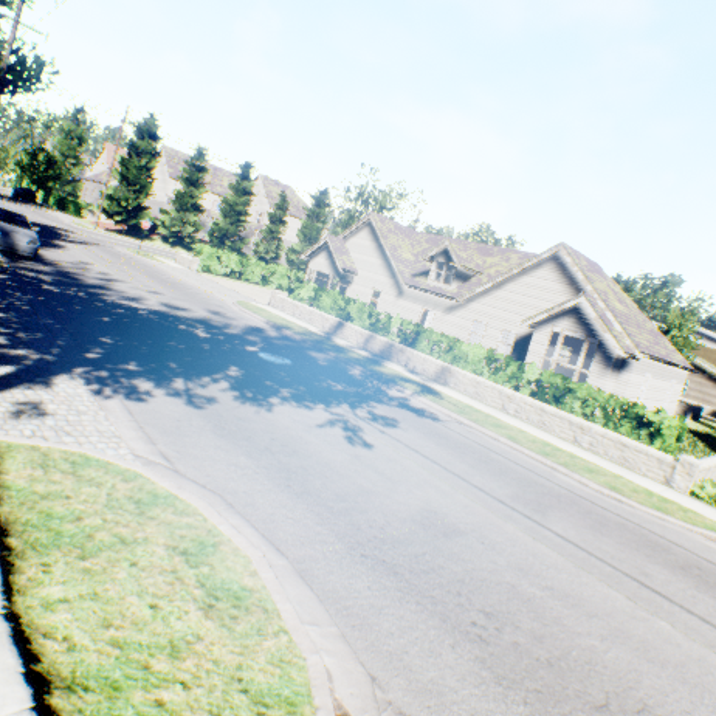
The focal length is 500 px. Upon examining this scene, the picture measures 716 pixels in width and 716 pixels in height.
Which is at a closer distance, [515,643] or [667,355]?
[515,643]

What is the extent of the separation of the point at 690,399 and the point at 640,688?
5683cm

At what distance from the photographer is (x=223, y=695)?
357 centimetres

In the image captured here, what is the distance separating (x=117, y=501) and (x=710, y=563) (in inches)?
377

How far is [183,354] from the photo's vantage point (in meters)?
12.1

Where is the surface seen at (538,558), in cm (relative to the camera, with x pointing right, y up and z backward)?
(251, -273, -714)

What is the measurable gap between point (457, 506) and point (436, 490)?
1.55 ft

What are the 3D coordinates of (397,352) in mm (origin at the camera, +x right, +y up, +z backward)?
(1630, 330, -20278)

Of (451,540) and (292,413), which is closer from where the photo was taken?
(451,540)

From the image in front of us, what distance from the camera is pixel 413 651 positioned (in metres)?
4.63

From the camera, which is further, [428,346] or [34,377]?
[428,346]

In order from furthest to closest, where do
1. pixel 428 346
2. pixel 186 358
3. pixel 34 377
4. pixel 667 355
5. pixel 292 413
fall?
pixel 667 355, pixel 428 346, pixel 186 358, pixel 292 413, pixel 34 377

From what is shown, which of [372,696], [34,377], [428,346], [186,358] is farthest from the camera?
[428,346]

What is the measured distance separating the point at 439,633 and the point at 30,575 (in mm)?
3544

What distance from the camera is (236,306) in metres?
23.1

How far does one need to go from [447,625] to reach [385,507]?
2267mm

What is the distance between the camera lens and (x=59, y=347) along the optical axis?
9709 millimetres

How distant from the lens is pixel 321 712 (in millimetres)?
3669

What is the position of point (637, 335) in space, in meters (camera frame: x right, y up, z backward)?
(13.86, 1.23, -24.28)

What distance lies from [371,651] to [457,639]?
99cm

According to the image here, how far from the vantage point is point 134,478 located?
5.85 meters

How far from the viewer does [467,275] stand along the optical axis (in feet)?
104

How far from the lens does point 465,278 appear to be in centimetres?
3165
